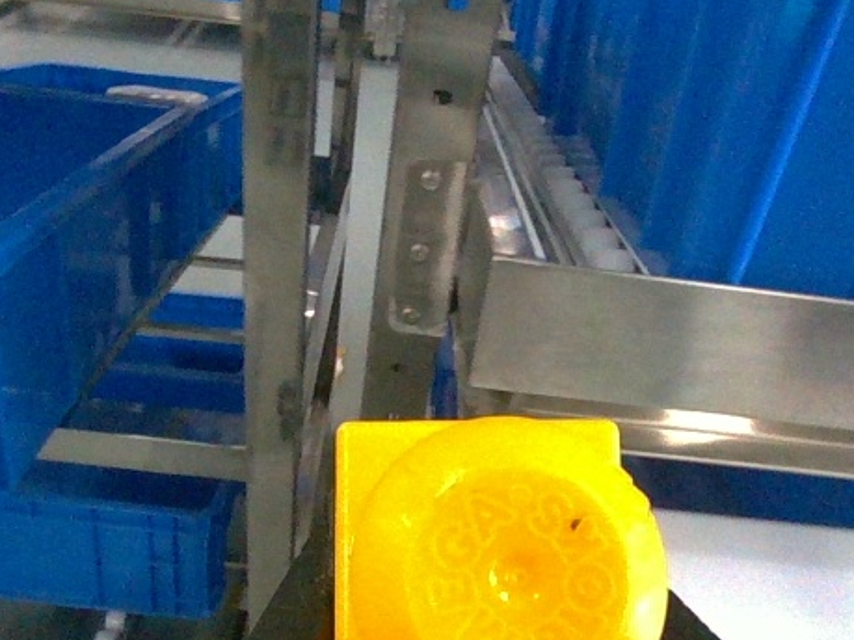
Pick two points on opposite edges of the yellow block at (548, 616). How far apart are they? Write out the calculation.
Physical span ~ 3.0 cm
Edges: (337, 616), (663, 616)
Span in the image = 663 - 337 = 326 px
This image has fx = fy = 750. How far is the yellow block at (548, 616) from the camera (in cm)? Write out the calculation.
Distance = focal length * physical span / span in the image = 750 * 3.0 / 326 = 6.9 cm
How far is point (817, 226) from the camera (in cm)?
34.0
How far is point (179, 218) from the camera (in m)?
0.802
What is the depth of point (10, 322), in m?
0.438
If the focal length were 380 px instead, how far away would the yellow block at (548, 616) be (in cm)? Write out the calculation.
Distance = focal length * physical span / span in the image = 380 * 3.0 / 326 = 3.5 cm
